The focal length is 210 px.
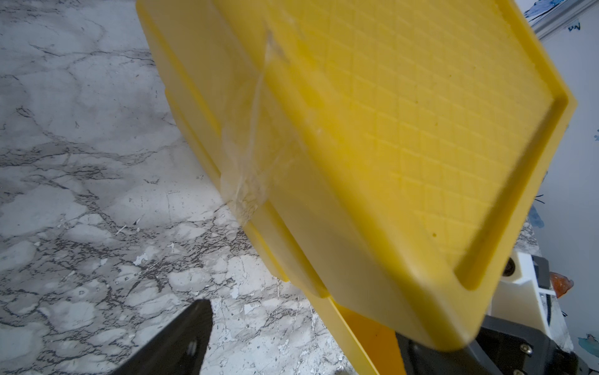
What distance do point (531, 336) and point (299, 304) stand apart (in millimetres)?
213

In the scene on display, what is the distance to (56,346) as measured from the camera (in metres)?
0.181

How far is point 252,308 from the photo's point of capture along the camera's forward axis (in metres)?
0.243

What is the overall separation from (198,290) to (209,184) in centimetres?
11.1

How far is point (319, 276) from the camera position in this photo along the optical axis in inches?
4.47

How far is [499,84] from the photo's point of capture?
11.0 cm

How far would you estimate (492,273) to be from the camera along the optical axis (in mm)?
70

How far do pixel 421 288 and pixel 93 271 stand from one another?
0.275 meters

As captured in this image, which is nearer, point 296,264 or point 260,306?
point 296,264

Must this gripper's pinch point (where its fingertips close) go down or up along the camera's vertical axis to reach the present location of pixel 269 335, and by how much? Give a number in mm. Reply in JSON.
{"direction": "down", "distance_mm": 106}

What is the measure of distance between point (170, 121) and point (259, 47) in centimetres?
24.9

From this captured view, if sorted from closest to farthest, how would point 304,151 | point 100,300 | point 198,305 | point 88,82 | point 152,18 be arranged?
1. point 304,151
2. point 198,305
3. point 152,18
4. point 100,300
5. point 88,82

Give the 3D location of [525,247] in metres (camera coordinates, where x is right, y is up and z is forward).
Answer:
(0.511, -0.119, 0.479)

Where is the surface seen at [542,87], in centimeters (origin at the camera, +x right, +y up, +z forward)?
(15.1, 6.2, 13.2)

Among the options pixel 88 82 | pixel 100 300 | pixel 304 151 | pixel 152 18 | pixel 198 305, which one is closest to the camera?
pixel 304 151

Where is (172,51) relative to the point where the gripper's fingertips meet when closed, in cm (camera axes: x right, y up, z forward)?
(-7.1, 12.2, 1.9)

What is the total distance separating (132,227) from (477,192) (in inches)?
11.08

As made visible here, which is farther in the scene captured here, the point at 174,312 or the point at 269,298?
the point at 269,298

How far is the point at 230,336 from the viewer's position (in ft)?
0.751

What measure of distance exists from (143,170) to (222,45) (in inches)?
8.86

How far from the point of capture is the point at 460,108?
90mm

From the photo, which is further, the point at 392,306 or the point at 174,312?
the point at 174,312

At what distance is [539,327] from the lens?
19.2 centimetres

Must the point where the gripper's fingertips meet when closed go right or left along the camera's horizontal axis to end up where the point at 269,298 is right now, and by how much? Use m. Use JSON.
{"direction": "left", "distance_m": 0.040}

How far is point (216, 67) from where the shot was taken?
7.9 cm

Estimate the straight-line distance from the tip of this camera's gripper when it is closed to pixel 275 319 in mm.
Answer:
182

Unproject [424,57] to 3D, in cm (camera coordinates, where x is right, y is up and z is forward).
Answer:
(5.1, 5.3, 8.8)
